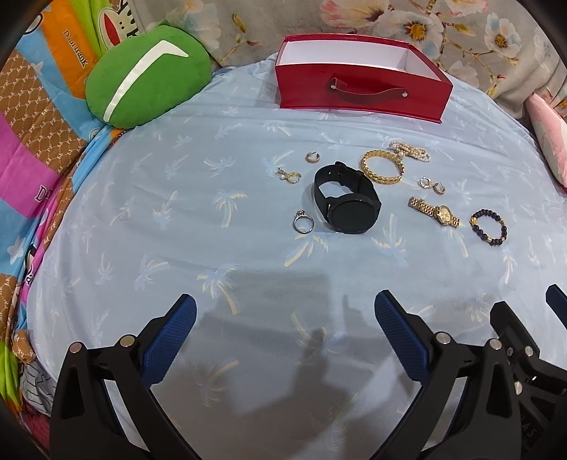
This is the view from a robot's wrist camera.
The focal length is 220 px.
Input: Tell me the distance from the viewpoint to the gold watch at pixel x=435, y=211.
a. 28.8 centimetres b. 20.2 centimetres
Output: b
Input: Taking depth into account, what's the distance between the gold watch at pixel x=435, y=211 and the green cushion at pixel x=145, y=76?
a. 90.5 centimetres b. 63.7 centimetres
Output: b
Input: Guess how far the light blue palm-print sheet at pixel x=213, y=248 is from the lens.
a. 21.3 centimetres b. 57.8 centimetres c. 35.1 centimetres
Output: a
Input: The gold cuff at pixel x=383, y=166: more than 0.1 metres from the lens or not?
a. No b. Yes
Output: b
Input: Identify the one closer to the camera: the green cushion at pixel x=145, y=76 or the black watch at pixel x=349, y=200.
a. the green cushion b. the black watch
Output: b
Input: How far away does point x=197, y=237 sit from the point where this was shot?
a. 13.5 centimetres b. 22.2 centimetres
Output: b
